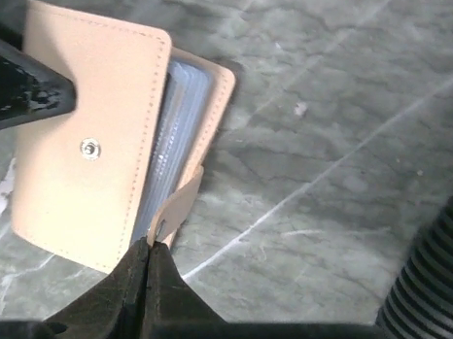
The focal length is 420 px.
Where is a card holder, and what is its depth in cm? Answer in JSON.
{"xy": [87, 165], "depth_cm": 18.0}
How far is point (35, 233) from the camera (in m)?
0.202
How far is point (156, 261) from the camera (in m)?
0.120
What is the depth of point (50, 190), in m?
0.191
